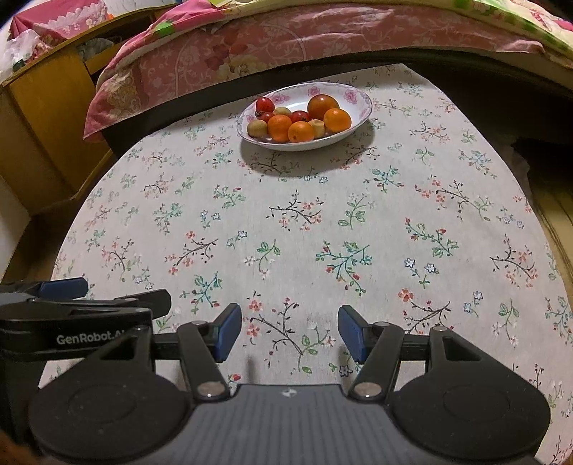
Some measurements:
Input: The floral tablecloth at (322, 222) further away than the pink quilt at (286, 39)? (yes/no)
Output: no
